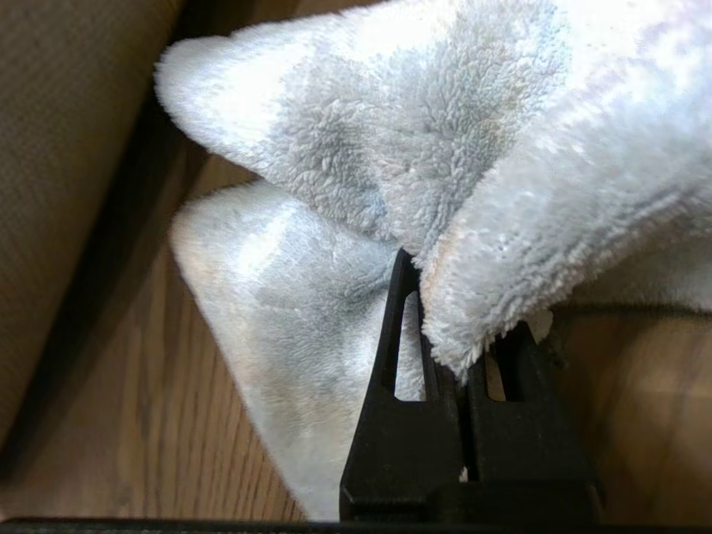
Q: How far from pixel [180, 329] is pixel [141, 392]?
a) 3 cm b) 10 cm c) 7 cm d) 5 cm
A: d
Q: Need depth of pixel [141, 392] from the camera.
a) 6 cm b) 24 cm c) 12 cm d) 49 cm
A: b
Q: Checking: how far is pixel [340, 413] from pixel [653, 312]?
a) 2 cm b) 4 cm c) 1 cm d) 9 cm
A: d
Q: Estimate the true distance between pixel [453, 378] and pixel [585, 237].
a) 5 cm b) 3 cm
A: b
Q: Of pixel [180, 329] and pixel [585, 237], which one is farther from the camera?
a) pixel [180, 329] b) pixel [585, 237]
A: a
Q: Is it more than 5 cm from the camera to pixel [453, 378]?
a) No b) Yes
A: b
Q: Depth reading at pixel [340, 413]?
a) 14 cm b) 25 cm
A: a
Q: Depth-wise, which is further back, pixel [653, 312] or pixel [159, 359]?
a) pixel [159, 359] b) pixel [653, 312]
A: a
